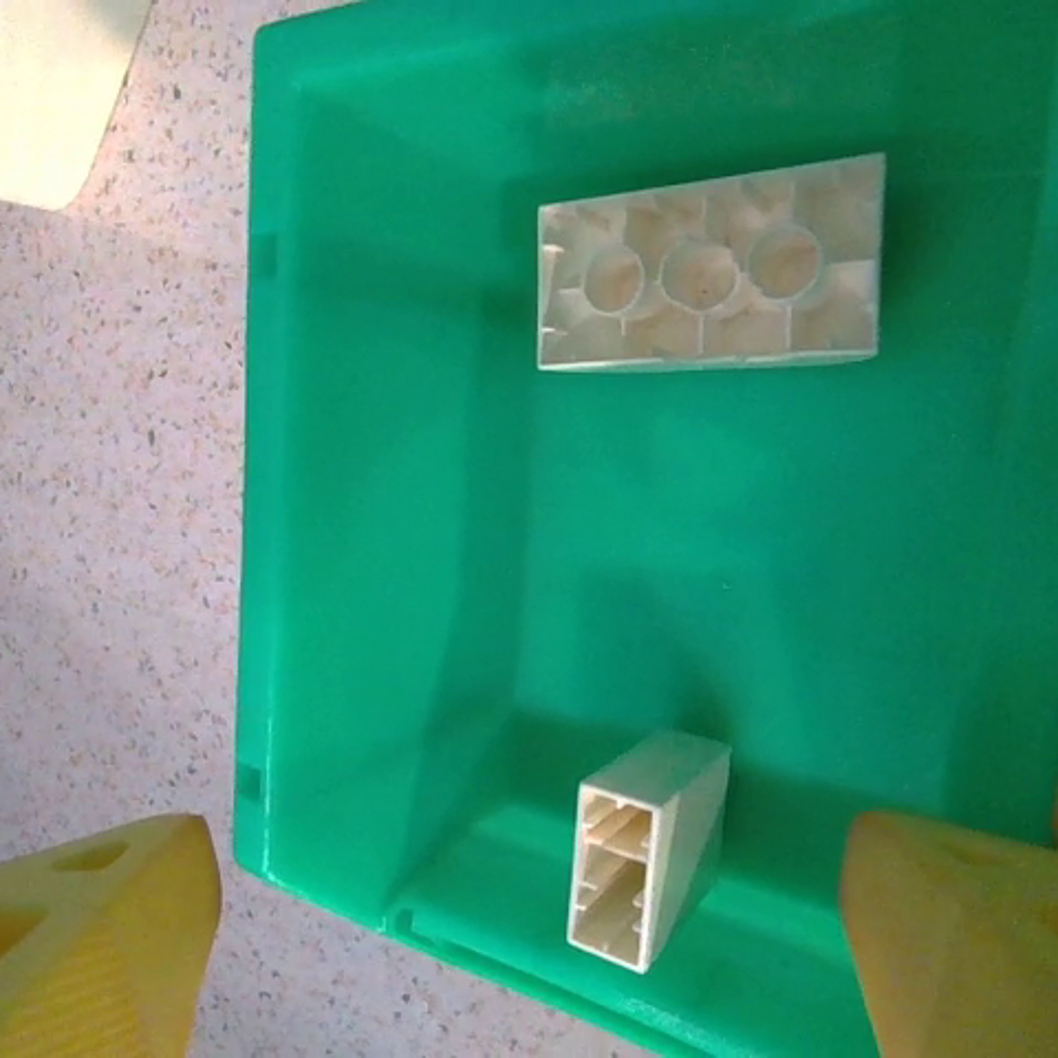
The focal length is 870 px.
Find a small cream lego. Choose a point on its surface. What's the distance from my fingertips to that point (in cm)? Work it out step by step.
Where the fingertips would meet: pixel (527, 858), depth ≈ 9.3 cm
Small cream lego: pixel (649, 849), depth ≈ 15.0 cm
Forward = object depth − fingertip depth = 15.0 − 9.3 = 5.7 cm
Right of the fingertips ≈ 2.2 cm
Down from the fingertips ≈ 2.0 cm
Distance = √(forward² + right² + down²) = √(5.7² + 2.2² + 2.0²) = 6.4 cm
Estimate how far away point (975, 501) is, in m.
0.15
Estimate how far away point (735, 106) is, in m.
0.14
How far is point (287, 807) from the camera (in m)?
0.15
